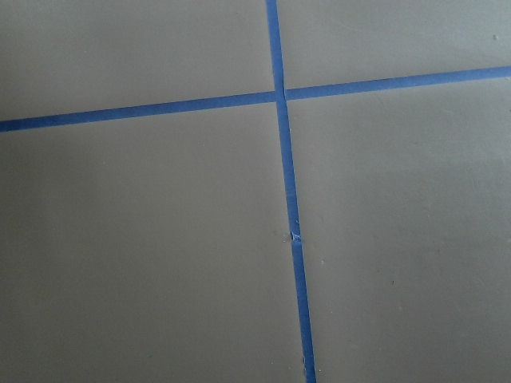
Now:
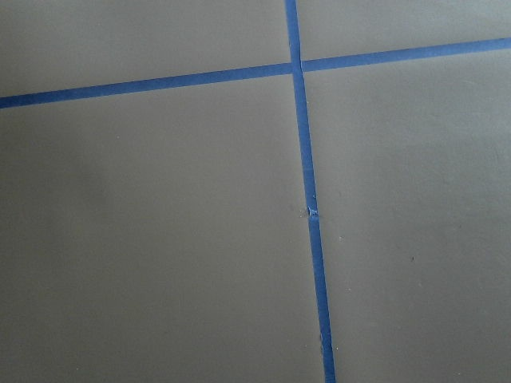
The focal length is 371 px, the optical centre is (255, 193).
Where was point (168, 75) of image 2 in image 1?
[154, 102]
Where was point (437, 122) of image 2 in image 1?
[416, 150]
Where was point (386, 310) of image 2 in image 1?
[367, 333]
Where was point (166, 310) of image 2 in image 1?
[151, 333]
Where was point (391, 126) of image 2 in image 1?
[372, 153]
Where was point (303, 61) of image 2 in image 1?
[286, 89]
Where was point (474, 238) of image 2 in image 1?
[452, 262]
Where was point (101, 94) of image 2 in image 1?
[88, 120]
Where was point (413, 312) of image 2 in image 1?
[393, 334]
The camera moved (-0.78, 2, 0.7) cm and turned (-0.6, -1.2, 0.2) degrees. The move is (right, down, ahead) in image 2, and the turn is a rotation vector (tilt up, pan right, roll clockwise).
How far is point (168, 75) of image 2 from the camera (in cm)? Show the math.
In image 1: (154, 102)
Lens distortion: small
With the camera's turn undone = (154, 102) rotated by (0.6, 1.2, -0.2) degrees = (162, 99)
Disparity in y = 99 − 75 = 24 px
Pixels from centre = 99 − 193 = -94 px
Depth = (focal length × move down − pixels from centre × move ahead) / disparity = (371 × 2 − (-94) × 0.7) / 24 = (742 − (-65.8)) / 24 = 807.8 / 24 = 33.7 cm
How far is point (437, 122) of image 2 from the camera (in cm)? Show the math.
In image 1: (416, 150)
Lens distortion: small
With the camera's turn undone = (416, 150) rotated by (0.6, 1.2, -0.2) degrees = (425, 145)
Disparity in y = 145 − 122 = 23 px
Pixels from centre = 145 − 193 = -48 px
Depth = (focal length × move down − pixels from centre × move ahead) / disparity = (371 × 2 − (-48) × 0.7) / 23 = (742 − (-33.6)) / 23 = 775.6 / 23 = 33.7 cm
